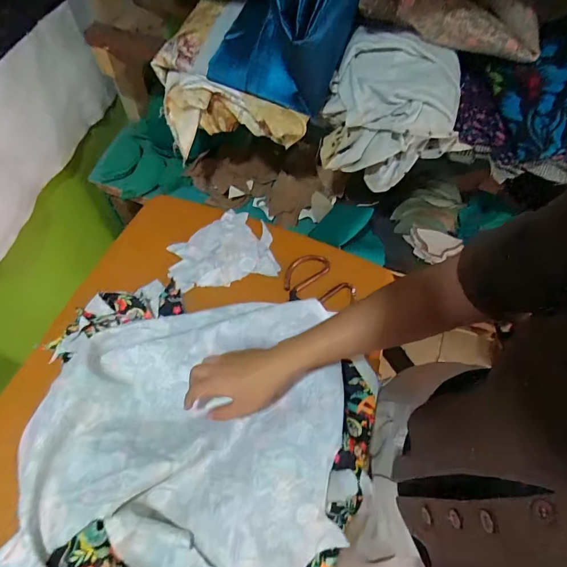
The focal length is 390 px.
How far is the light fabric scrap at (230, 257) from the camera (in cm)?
67.2
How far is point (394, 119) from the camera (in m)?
0.523
